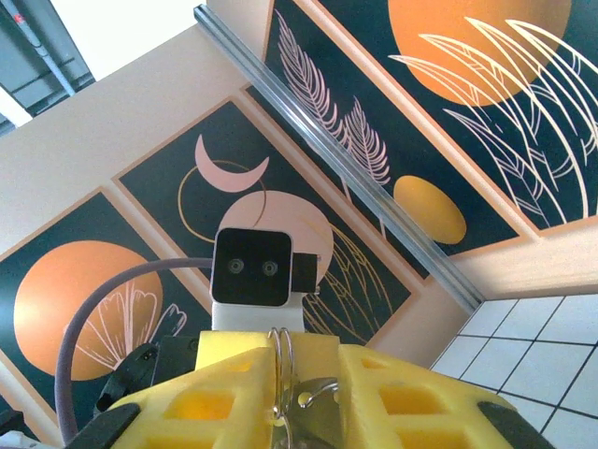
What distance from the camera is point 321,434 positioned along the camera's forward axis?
10.5cm

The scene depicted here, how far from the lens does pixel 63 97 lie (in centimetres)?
247.2

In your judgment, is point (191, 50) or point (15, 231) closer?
point (15, 231)

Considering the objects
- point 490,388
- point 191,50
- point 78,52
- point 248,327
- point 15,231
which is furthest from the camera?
point 78,52

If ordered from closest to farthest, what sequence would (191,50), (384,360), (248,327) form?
1. (384,360)
2. (248,327)
3. (191,50)

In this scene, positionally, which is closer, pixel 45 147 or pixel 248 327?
pixel 248 327

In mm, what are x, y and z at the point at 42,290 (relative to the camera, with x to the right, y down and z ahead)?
(-489, 118, 697)

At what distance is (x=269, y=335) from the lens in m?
0.11

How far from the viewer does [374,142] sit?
2.456 feet

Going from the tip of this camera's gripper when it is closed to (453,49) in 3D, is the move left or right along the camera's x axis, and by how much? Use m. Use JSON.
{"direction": "right", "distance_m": 0.204}

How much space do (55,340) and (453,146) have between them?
2.591ft

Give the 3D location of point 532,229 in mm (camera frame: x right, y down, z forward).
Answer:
(377, 2, 591)

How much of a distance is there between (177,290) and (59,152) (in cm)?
38.0

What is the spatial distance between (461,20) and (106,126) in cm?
70.3

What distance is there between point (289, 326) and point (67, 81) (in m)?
2.89

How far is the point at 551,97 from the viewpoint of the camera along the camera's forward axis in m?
0.43

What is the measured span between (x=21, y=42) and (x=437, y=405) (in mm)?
2988

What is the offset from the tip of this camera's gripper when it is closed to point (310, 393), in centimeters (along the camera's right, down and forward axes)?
(0.1, 1.1, 0.9)

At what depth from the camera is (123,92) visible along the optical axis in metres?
0.82

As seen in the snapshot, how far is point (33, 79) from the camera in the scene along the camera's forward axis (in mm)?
2438

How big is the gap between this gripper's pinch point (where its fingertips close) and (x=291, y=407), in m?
0.02

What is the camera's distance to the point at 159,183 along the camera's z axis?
78.5 centimetres

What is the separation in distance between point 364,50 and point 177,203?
18.66 inches

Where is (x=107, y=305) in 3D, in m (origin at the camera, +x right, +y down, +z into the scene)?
(-0.371, 0.149, 0.712)

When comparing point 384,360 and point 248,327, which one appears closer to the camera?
point 384,360

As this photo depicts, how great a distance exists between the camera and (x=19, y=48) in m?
2.24

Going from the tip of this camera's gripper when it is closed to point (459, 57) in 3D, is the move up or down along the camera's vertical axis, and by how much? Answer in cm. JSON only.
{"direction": "up", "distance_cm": 26.2}
